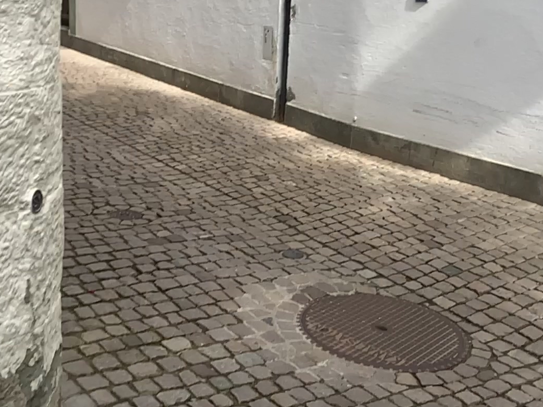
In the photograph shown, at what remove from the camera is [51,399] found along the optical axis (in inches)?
85.9

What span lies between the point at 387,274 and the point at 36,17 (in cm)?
256

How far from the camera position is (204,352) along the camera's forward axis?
3118 millimetres

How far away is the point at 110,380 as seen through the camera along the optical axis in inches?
113

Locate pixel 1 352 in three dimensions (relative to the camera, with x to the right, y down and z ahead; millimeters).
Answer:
(-654, 361, 2018)

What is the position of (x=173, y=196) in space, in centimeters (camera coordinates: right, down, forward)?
(-57, -4, 483)

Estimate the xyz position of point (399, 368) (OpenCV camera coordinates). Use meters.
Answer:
(0.49, 0.63, 3.21)

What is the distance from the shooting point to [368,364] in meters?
3.21

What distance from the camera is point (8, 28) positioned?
1.82 meters

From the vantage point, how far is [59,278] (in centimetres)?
213

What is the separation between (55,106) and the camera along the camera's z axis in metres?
2.04

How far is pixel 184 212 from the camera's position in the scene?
4.59 meters

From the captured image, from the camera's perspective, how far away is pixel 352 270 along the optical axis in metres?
4.06
